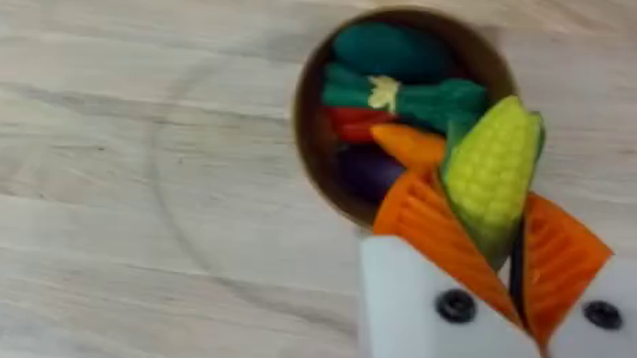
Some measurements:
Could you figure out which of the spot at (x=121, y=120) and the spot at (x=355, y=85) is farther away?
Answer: The spot at (x=121, y=120)
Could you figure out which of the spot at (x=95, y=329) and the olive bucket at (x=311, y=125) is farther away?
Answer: The spot at (x=95, y=329)
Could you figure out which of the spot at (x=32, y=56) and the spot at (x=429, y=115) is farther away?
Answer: The spot at (x=32, y=56)
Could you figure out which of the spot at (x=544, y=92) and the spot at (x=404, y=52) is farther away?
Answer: The spot at (x=544, y=92)
